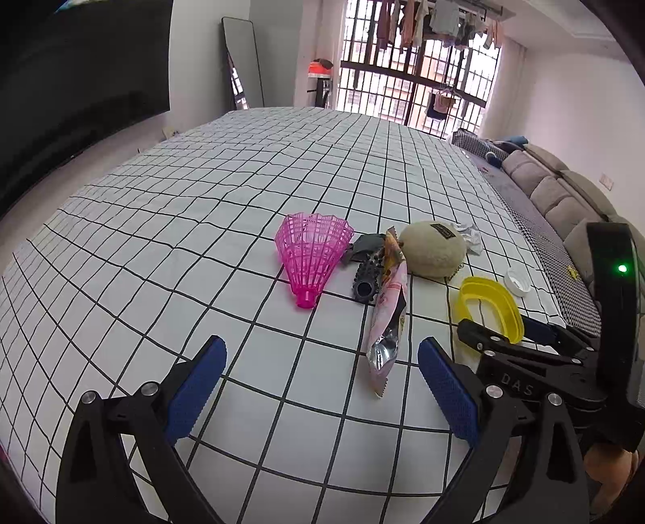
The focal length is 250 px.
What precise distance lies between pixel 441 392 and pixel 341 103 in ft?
13.363

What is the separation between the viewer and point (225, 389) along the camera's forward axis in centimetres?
13.6

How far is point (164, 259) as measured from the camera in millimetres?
207

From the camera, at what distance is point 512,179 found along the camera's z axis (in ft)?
5.916

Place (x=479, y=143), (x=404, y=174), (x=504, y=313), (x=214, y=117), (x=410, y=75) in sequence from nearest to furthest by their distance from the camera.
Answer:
(x=504, y=313) < (x=404, y=174) < (x=214, y=117) < (x=479, y=143) < (x=410, y=75)

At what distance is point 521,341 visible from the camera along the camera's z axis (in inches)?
7.15

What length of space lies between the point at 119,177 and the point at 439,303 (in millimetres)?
565

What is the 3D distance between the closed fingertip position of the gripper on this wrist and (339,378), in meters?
0.044

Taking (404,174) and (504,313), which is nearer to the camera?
(504,313)

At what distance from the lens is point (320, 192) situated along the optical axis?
0.324m

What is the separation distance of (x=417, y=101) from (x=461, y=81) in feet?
2.805

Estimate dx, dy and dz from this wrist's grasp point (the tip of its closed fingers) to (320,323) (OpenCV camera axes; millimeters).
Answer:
(-2, 5, 52)

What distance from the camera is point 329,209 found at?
0.966 ft

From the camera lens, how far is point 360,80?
2.905m

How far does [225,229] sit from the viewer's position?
0.813 feet

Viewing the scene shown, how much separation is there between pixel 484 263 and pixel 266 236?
260 mm

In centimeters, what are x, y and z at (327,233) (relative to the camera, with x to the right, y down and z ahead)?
(0.3, -2.9, 19.2)

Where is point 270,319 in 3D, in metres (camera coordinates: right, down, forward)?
(-0.039, 0.036, 0.179)

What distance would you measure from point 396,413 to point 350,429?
32mm

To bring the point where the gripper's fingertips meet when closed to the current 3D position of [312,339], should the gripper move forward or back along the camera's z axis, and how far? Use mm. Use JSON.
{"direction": "forward", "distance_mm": 41}

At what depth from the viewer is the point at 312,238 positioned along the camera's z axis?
190 millimetres

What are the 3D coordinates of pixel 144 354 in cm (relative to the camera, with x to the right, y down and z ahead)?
(-13.1, 6.2, 13.9)

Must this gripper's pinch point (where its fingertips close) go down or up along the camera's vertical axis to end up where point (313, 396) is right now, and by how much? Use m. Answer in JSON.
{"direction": "down", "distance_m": 0.045}

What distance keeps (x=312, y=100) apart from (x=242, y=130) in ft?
8.192

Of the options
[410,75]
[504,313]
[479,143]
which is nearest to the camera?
[504,313]

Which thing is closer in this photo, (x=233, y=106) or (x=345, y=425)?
(x=345, y=425)

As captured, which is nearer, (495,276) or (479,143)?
(495,276)
